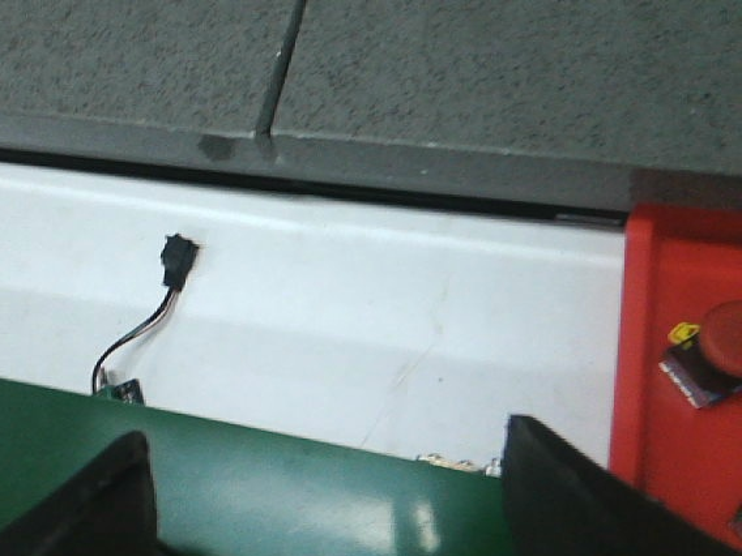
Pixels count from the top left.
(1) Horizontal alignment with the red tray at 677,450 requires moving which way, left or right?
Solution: Pretty sure it's right.
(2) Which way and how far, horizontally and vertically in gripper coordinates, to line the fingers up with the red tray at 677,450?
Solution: It's 19.1 cm right and 13.2 cm down in the gripper's frame.
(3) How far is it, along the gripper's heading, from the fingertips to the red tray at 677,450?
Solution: About 20.7 cm, forward only.
